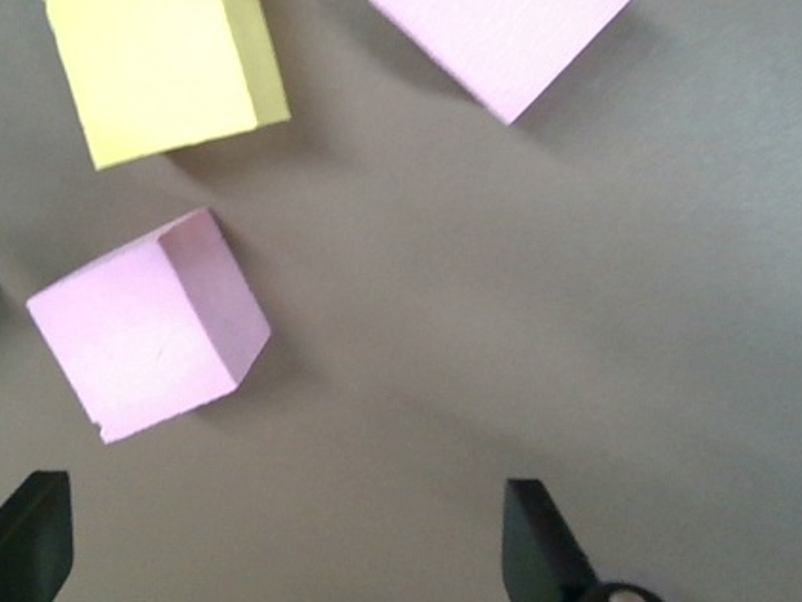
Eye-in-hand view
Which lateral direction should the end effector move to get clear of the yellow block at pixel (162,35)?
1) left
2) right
2)
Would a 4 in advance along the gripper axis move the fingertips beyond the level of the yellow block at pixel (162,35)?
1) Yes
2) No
1)
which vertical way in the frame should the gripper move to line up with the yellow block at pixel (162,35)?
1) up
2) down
1)
